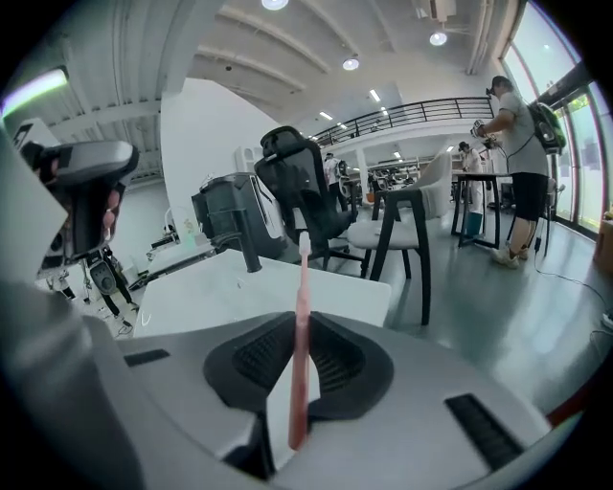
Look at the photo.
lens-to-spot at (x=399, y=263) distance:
111.6 centimeters
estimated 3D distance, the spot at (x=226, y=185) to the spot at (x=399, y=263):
173.1 centimeters
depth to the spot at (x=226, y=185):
122.7 centimeters
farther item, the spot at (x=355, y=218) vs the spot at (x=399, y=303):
The spot at (x=355, y=218)
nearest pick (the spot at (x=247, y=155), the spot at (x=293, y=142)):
The spot at (x=293, y=142)
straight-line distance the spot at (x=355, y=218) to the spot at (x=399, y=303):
66.4 centimeters
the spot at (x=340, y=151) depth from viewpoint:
490.1 centimeters
